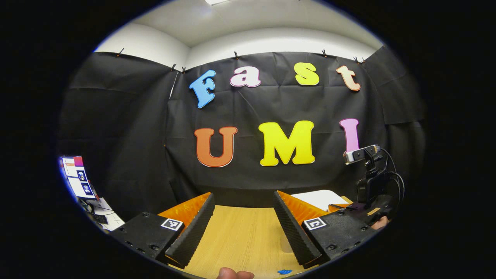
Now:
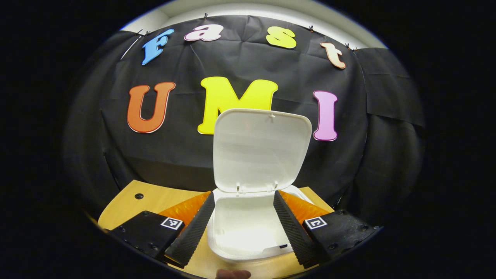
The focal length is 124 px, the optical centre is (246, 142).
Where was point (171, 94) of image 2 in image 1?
[235, 137]
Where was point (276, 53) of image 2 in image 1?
[306, 93]
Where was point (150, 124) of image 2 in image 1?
[220, 160]
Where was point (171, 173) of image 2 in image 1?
[239, 196]
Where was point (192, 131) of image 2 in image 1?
[255, 164]
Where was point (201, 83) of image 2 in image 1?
[259, 129]
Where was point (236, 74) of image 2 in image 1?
[283, 119]
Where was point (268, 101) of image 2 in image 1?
[308, 137]
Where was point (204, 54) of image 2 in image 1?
[254, 102]
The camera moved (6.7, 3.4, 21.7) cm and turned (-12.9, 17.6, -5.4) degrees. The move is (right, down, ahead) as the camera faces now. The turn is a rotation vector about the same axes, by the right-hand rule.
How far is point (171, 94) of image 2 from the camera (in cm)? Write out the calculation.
Same point in image 1: (235, 137)
Lens distortion: too large to triangulate
Depth ≈ 43.8 cm
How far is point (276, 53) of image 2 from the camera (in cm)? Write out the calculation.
Same point in image 1: (306, 93)
Lens distortion: too large to triangulate
Depth ≈ 47.2 cm
